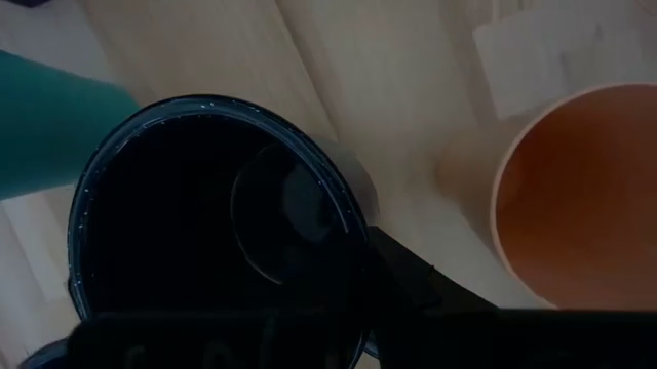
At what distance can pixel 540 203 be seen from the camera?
0.644 ft

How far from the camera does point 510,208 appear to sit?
22.1cm

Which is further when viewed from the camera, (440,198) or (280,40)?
(440,198)

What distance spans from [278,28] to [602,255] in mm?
194

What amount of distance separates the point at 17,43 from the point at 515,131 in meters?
0.287

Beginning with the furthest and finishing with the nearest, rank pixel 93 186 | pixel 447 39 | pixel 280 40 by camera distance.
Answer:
1. pixel 447 39
2. pixel 280 40
3. pixel 93 186

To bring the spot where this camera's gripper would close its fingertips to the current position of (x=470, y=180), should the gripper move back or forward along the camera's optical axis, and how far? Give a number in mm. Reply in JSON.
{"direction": "forward", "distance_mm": 31}

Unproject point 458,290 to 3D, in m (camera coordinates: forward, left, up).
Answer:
(0.065, -0.025, -0.020)

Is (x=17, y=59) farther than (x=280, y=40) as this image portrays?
No

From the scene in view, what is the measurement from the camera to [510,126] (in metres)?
0.119

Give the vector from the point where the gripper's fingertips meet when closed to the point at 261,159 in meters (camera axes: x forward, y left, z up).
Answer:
(0.062, 0.046, 0.034)

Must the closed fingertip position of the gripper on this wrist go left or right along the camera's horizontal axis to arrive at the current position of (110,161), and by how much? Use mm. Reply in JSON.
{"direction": "left", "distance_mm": 79}

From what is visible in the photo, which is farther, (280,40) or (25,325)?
(25,325)

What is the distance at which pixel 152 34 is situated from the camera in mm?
200

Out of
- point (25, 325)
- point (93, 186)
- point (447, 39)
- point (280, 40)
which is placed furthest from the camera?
point (25, 325)

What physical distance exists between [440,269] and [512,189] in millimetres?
74

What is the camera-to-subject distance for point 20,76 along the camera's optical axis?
0.133 meters

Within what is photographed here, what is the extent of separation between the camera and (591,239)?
145 millimetres

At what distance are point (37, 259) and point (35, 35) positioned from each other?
17.7cm

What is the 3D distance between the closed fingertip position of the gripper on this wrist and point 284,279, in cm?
7.9

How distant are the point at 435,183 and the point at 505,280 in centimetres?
8.6

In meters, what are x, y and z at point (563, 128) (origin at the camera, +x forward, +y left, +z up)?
(0.159, -0.112, 0.029)

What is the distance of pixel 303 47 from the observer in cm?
22.8

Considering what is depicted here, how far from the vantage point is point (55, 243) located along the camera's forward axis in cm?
26.7

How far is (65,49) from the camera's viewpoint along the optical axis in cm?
20.6

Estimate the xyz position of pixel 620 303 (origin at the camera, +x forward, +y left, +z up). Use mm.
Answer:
(111, -97, -39)

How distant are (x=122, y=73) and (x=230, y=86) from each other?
7.0cm
